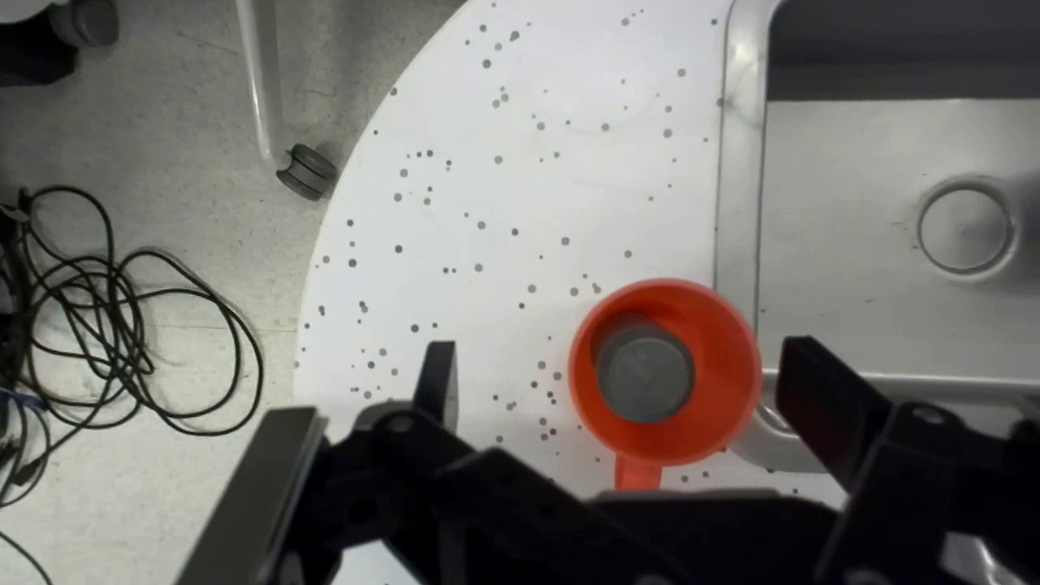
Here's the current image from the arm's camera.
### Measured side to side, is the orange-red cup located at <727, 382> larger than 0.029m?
yes

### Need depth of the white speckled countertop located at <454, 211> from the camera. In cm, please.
About 23.1cm.

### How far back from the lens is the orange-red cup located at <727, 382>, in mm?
It's 190mm away.

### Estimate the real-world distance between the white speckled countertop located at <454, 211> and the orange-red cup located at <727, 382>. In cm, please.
Close to 11.7cm.

